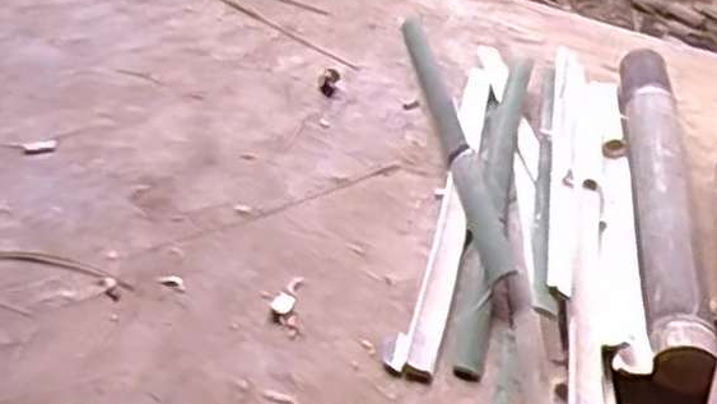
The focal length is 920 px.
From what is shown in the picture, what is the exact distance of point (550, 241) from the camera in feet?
3.670

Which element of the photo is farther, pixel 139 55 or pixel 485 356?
pixel 139 55

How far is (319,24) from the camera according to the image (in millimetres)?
1536

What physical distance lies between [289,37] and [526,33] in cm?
42.1

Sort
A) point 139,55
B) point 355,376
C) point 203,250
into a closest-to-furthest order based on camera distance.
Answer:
point 355,376 < point 203,250 < point 139,55

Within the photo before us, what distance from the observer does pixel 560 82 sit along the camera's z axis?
4.792ft

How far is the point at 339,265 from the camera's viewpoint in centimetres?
112.0

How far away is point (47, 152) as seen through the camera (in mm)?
1168

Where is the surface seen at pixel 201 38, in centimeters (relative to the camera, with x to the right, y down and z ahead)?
(-24.2, -25.2, 139.5)

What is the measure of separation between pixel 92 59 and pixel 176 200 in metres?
0.343

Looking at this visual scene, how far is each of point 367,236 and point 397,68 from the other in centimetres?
39.9

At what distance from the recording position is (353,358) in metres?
1.016

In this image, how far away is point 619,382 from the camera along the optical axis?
1.029 meters

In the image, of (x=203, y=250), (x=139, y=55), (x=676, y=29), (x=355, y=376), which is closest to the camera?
(x=355, y=376)

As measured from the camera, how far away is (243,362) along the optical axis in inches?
38.46

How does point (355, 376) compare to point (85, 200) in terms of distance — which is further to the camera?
point (85, 200)

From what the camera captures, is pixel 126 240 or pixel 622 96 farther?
pixel 622 96

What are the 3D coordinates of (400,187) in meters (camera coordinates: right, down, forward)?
(0.055, -0.019, 1.238)

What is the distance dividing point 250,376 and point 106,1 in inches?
31.11

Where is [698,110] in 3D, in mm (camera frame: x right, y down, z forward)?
(533, -146, 1504)

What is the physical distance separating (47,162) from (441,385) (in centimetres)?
56.9

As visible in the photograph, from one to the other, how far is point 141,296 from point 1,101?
0.402 metres

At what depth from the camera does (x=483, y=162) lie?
127.6cm
